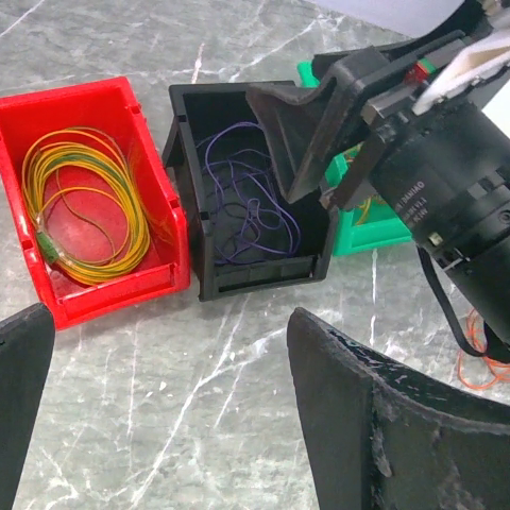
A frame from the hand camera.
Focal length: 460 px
Q: Which side of the frame must the small red box located at <97, 105> be shifted toward so it is in line with the gripper?
A: right
Q: Which horizontal direction does the small red box located at <97, 105> take toward the black bin located at <209, 103> in this image, right or left?
A: right
Q: With a forward move of 50 cm, do the fingertips end up beyond where they'd be level with the black bin located at <209, 103>?
A: yes
